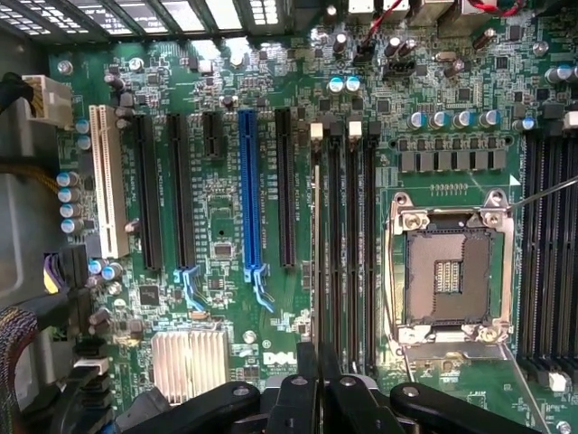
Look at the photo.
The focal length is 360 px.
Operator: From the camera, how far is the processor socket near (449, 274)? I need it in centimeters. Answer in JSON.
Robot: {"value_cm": 21.4}
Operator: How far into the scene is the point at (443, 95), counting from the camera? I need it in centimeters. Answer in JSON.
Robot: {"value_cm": 20.3}
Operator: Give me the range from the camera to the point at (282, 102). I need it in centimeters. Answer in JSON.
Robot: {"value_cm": 20.6}
